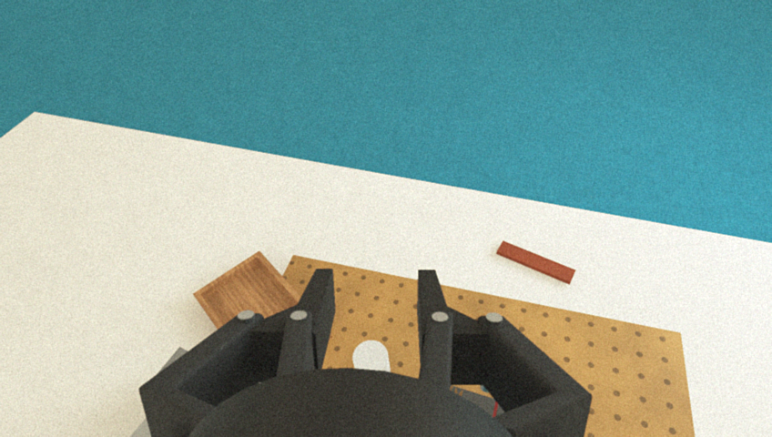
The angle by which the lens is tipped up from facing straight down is 41°.
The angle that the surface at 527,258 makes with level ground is 2°.
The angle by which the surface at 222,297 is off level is 0°.
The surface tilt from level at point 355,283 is 0°.
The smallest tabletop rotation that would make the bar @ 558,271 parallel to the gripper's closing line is 31°.
